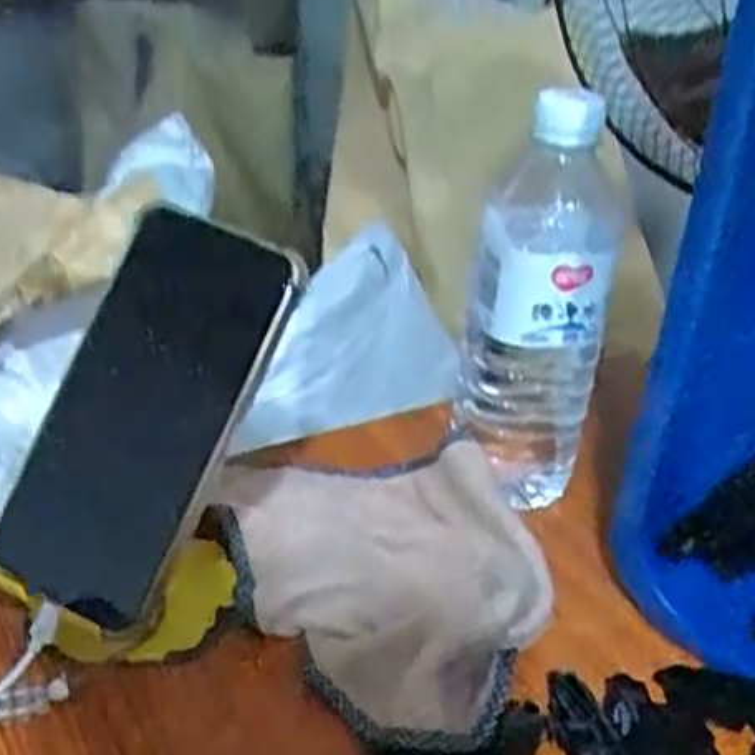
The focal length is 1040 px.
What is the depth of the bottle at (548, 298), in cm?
51.7
